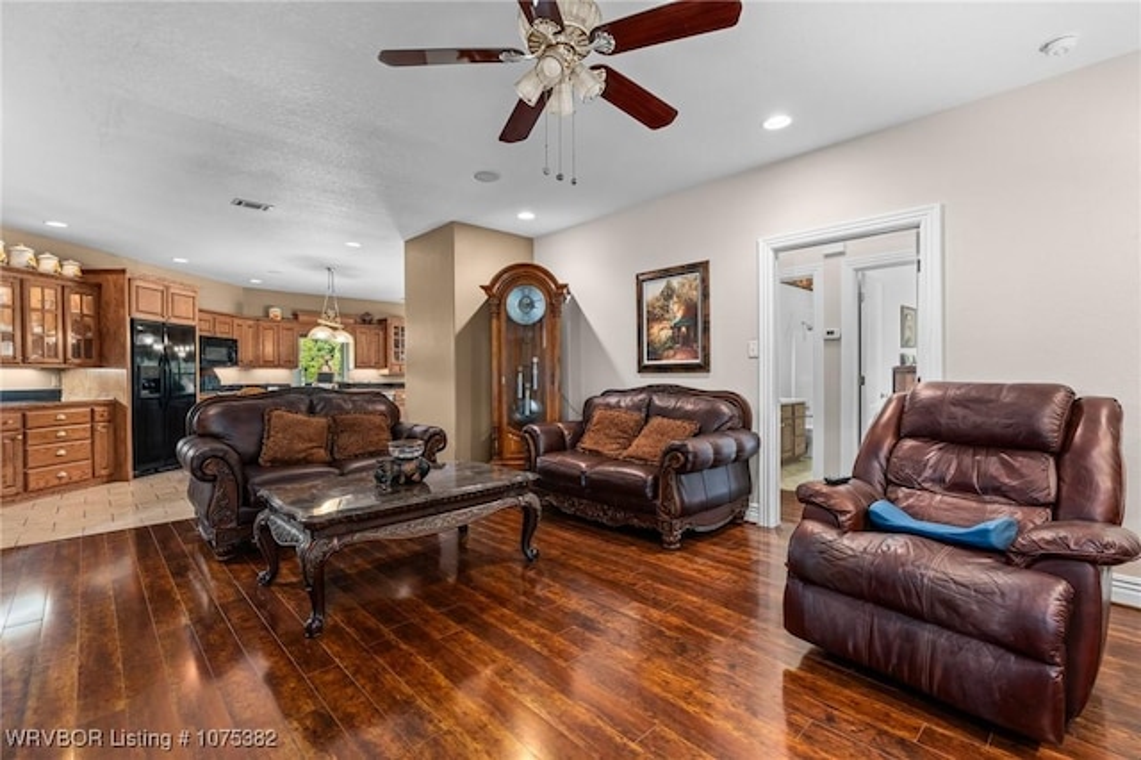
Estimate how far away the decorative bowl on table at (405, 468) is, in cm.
279.7
